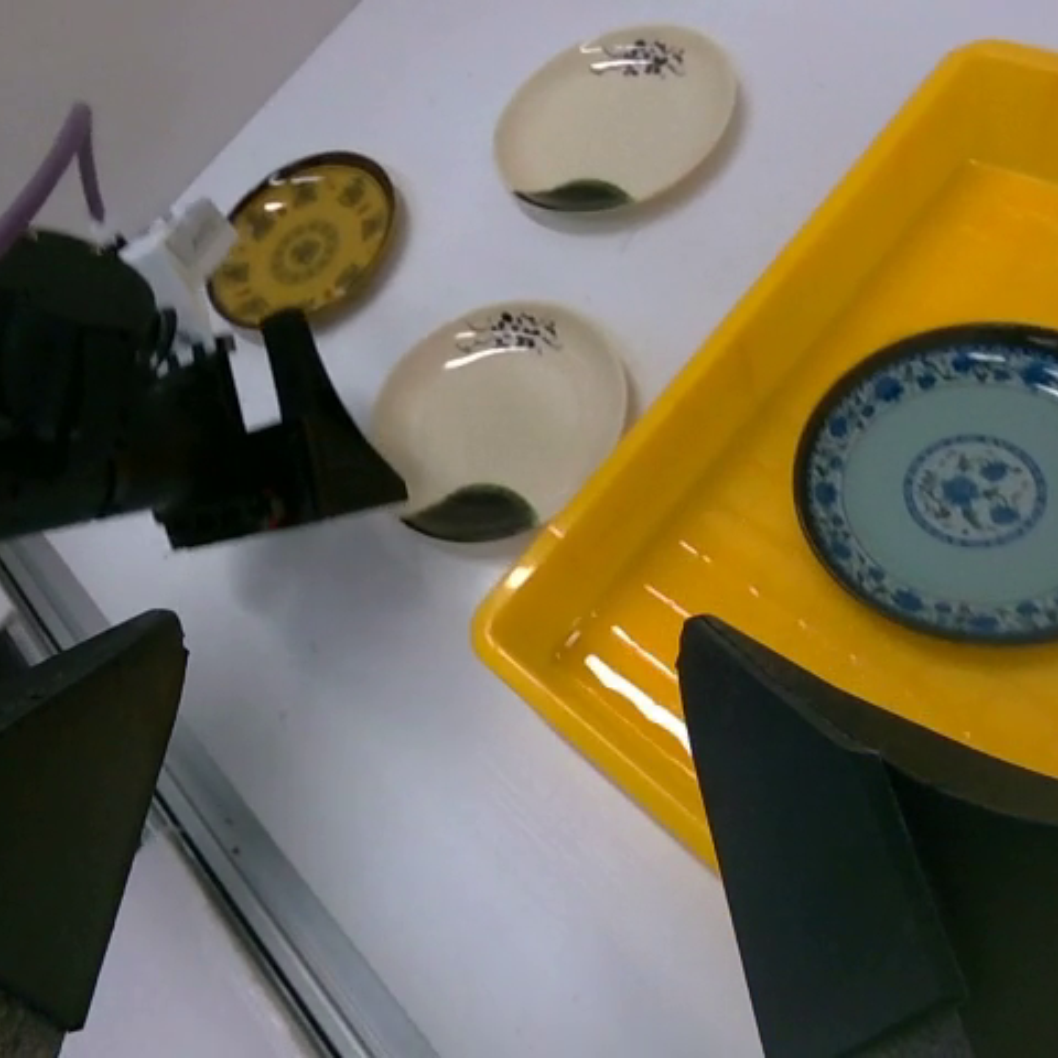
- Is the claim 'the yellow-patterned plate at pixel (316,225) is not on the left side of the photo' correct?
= no
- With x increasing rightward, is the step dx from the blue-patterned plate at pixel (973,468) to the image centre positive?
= no
